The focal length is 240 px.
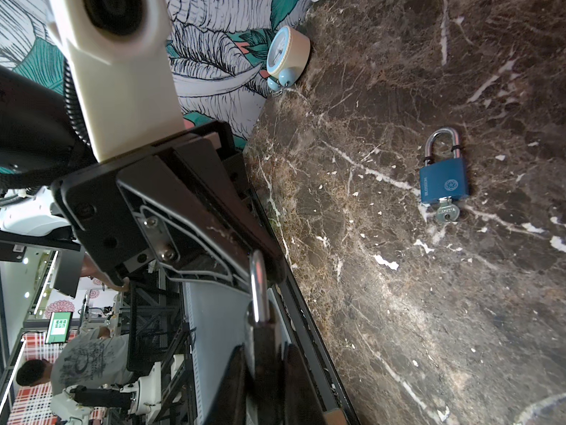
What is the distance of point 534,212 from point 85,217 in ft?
0.99

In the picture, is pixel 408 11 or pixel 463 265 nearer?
pixel 463 265

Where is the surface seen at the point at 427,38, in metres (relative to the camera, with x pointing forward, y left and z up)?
(0.301, -0.165, 0.188)

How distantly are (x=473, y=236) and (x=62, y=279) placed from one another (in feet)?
3.34

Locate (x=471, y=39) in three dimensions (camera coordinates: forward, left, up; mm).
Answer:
(265, -187, 162)

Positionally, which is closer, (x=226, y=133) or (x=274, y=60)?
(x=226, y=133)

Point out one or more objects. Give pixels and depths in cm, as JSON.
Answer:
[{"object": "held padlock", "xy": [262, 345], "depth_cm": 7.2}, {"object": "key", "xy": [447, 214], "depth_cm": 24.6}, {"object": "blue padlock", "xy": [444, 179], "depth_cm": 24.6}]

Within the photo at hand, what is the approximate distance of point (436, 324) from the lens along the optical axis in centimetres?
24.1

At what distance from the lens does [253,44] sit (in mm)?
572

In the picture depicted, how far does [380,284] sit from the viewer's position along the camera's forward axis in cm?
29.1

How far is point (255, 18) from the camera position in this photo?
0.54 meters

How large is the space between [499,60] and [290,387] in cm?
31.5

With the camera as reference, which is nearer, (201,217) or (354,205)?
(201,217)

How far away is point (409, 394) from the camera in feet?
0.81

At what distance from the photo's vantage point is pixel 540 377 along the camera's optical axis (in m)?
0.19

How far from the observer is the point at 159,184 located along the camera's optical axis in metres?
0.10

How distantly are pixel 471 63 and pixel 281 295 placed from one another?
374 mm

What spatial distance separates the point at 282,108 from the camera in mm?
533
